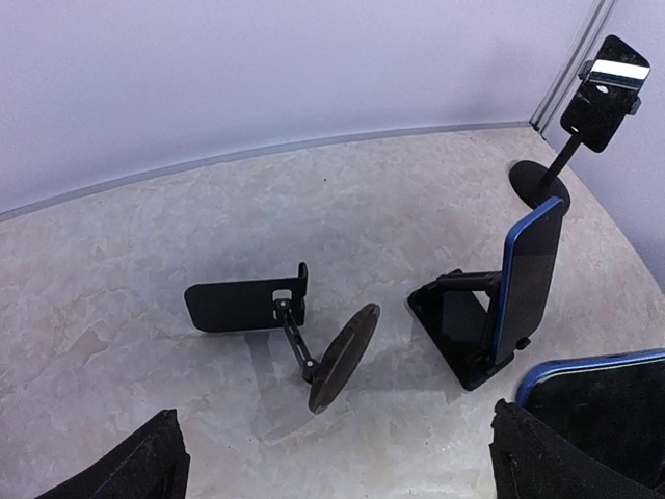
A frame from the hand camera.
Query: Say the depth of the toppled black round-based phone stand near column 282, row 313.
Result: 0.284 m
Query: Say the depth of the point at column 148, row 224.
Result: 0.361 m
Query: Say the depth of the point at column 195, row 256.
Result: 0.348 m
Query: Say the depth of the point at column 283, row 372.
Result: 0.299 m
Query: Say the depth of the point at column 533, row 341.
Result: 0.354 m
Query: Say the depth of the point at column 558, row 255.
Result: 0.439 m
